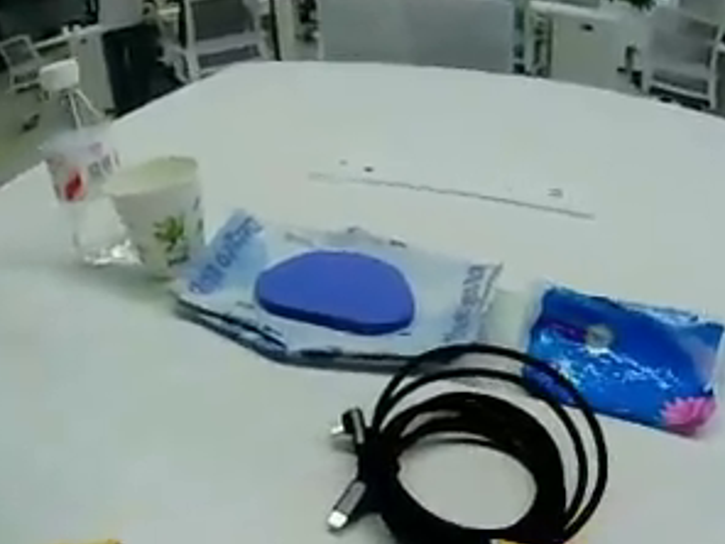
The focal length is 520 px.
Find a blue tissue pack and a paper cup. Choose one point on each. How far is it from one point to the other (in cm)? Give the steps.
Blue tissue pack: pixel (628, 358), depth: about 26.2 cm
Paper cup: pixel (155, 209), depth: about 35.4 cm
Gap across the image: about 31.5 cm
Depth gap = 35.4 - 26.2 = 9.2 cm
Straight-line distance = sqrt(gap across the image^2 + depth gap^2) = sqrt(31.5^2 + 9.2^2) = 32.8 cm
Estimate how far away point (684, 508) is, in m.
0.191
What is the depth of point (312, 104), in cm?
75.7
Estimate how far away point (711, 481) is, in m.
0.197
